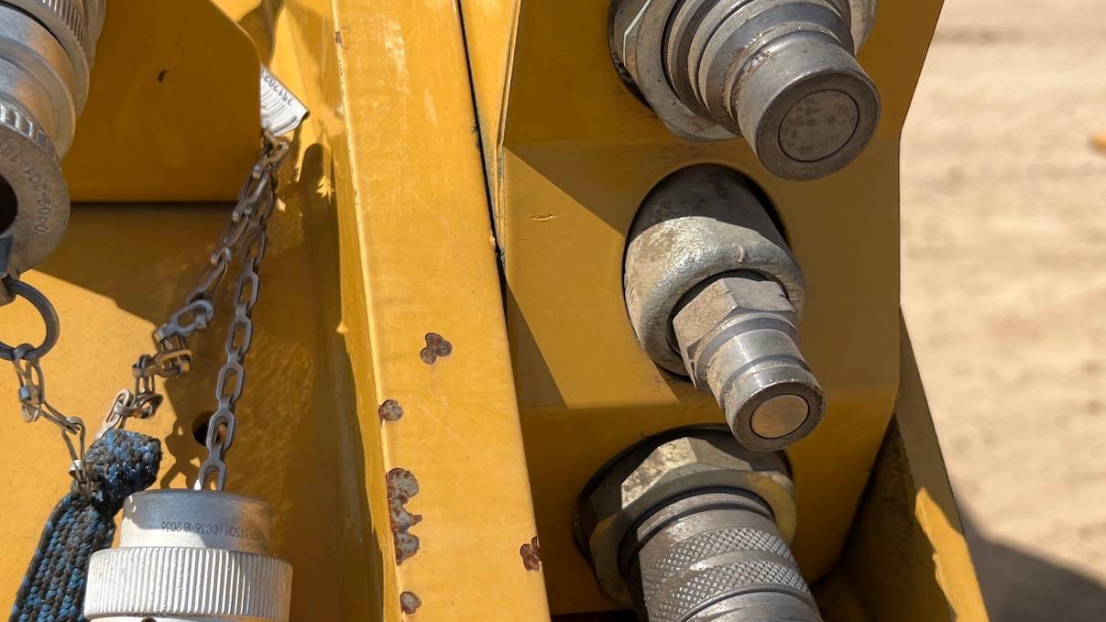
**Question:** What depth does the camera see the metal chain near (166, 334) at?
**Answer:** about 0.475 metres

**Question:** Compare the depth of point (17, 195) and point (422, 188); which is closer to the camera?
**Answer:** point (17, 195)

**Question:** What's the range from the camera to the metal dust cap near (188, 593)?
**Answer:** about 0.424 metres

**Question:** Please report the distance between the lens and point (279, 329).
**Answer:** about 0.499 metres

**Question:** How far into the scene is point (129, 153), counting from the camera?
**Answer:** about 0.508 metres

